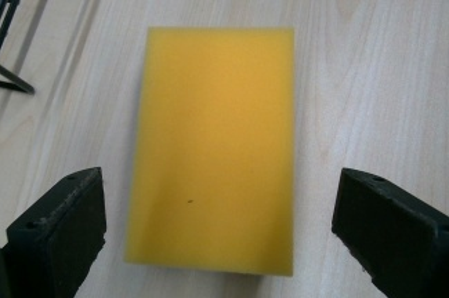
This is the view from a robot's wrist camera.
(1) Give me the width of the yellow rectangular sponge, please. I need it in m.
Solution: 0.067 m, roughly.
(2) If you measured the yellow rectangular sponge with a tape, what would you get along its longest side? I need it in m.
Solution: It's about 0.107 m long.
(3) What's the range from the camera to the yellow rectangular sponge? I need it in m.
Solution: It's 0.129 m away.
